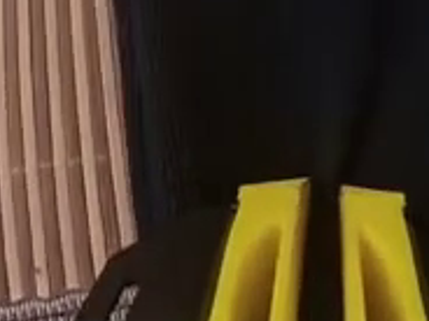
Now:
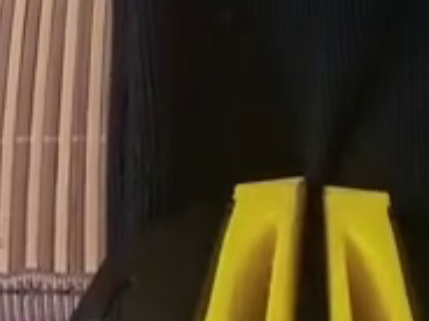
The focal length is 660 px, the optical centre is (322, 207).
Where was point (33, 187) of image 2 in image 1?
[66, 210]
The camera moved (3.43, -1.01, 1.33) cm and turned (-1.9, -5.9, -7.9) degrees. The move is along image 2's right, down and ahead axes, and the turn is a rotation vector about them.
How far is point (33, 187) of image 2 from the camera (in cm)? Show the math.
Match in image 1: (66, 210)
Lens distortion: too large to triangulate
Depth by eye ≈ 21.5 cm
